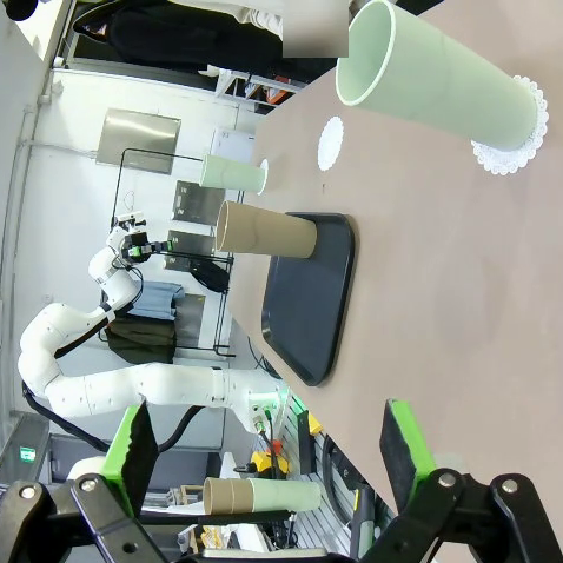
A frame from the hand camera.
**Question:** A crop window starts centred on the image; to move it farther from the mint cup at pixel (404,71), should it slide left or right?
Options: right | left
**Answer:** left

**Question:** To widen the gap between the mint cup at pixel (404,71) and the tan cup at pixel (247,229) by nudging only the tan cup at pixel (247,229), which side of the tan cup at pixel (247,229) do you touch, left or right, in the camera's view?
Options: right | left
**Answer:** right

